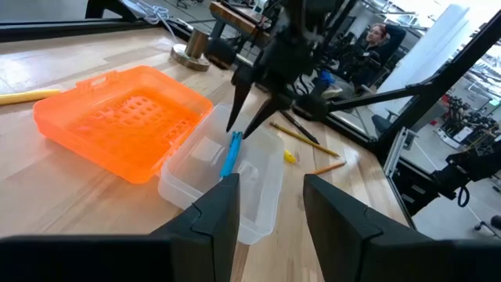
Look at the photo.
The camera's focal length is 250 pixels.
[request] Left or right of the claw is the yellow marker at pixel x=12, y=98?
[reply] left
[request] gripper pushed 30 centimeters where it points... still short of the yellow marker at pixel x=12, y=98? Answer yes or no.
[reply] no
